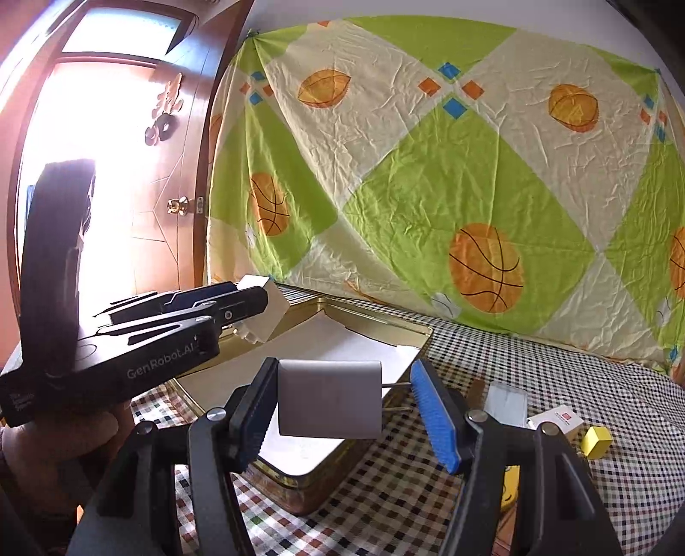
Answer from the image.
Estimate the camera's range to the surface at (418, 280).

19.9 inches.

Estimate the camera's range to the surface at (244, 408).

3.0 inches.

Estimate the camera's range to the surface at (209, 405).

8.4 inches.

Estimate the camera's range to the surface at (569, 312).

14.3 inches.

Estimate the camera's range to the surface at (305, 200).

22.5 inches.

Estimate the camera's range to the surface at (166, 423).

7.0 inches.

